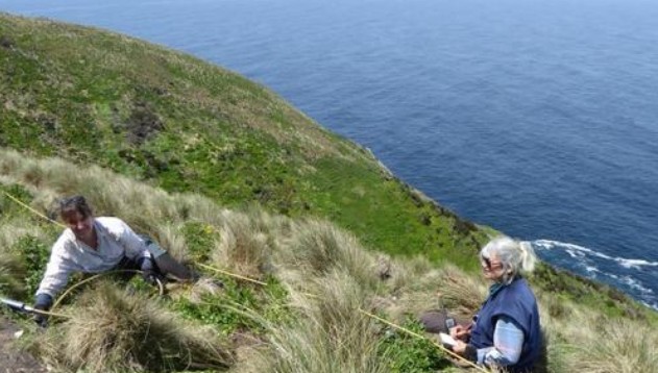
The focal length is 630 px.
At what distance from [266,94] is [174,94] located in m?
14.3

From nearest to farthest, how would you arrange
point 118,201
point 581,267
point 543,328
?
point 543,328
point 118,201
point 581,267

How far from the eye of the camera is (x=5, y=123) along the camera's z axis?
27.2m

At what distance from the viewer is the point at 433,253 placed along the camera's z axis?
30734 millimetres

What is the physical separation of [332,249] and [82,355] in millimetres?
5128

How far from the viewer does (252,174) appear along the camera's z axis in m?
32.5

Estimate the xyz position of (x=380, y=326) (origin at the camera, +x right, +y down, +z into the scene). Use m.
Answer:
(0.64, 1.74, 7.87)

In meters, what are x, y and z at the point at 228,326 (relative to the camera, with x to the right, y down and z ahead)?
(-1.21, 1.70, 7.66)

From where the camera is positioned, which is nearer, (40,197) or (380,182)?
(40,197)

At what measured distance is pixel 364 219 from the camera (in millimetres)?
31922

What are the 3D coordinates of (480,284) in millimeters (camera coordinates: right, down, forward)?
(2719, 1772, 11375)

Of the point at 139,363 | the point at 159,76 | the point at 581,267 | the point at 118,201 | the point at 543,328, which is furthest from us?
the point at 581,267

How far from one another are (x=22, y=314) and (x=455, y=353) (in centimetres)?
498

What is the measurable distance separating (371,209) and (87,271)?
25.3 m

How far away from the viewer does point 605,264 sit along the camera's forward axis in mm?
50469

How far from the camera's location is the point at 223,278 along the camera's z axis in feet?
30.7

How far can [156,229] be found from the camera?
35.4 ft

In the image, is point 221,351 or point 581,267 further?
point 581,267

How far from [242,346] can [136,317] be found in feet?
4.29

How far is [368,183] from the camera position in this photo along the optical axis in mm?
35875

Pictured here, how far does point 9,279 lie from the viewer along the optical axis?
8039mm

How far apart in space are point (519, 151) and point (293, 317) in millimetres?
72226

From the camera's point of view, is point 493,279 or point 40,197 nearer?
point 493,279
